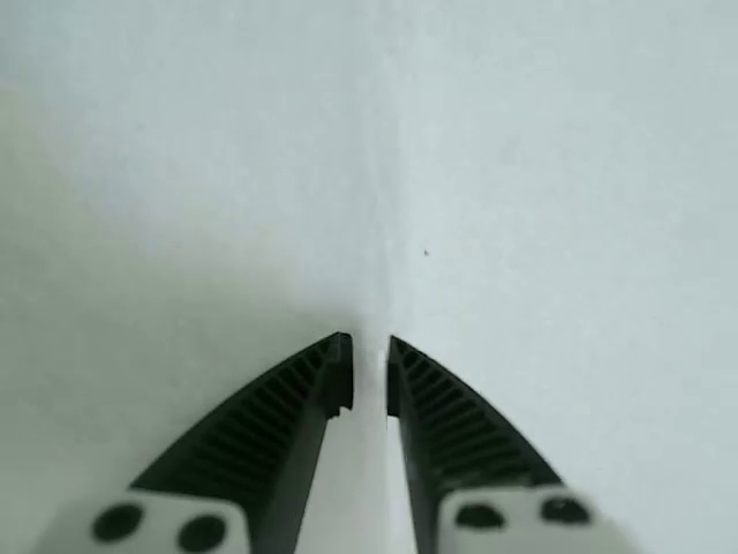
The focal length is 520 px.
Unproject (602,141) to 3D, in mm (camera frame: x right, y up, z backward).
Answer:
(61, 37, -143)

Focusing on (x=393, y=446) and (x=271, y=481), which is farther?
(x=393, y=446)

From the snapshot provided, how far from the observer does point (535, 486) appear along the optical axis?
0.083 meters

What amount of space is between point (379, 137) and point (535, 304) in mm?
62

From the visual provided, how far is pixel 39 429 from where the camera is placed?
12.3 cm

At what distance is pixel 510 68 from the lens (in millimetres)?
136

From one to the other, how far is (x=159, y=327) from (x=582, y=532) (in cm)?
10.0

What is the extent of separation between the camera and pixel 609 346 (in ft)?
0.491

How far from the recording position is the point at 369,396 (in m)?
0.137

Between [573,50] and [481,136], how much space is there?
0.034m

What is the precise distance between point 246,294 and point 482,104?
0.256 feet

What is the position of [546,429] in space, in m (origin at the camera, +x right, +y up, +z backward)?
(0.047, -0.043, -0.148)

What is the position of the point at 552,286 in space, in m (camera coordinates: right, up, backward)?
(0.048, -0.003, -0.145)

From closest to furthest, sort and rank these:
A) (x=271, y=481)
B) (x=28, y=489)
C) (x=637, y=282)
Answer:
(x=271, y=481), (x=28, y=489), (x=637, y=282)

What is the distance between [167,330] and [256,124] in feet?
0.178

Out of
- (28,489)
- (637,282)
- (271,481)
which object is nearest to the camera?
(271,481)

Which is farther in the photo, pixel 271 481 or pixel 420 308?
pixel 420 308

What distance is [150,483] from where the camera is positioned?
8.2cm

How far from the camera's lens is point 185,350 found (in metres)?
0.127

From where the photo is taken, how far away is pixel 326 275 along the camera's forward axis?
5.21 inches

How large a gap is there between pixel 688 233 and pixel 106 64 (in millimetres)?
159

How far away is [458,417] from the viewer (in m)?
0.100
